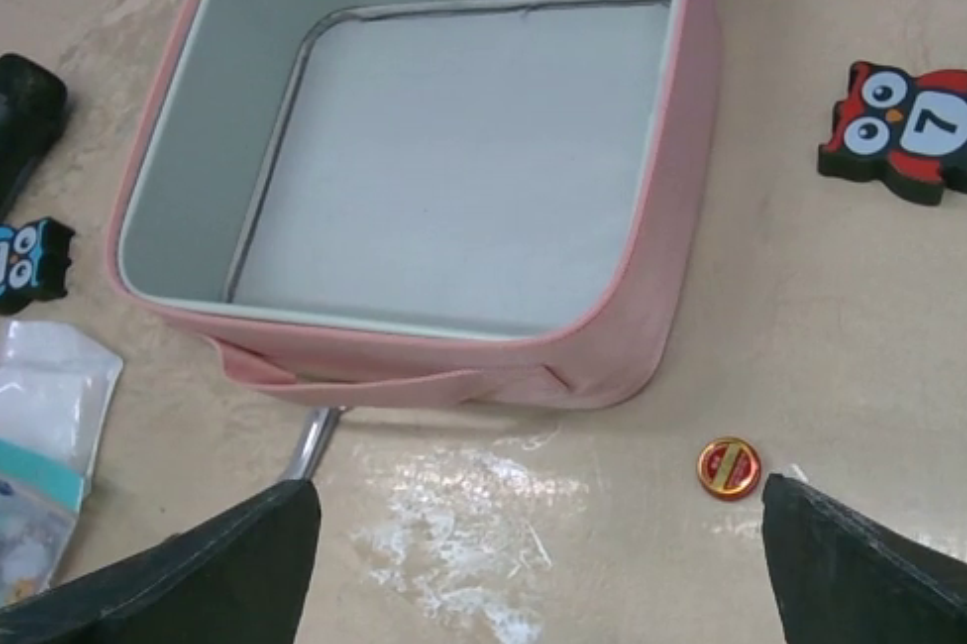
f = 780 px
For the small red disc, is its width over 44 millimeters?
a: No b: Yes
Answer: a: No
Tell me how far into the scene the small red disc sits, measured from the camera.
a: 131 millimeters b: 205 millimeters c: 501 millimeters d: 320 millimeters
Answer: d: 320 millimeters
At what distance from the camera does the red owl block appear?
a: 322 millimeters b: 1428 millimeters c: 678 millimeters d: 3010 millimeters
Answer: a: 322 millimeters
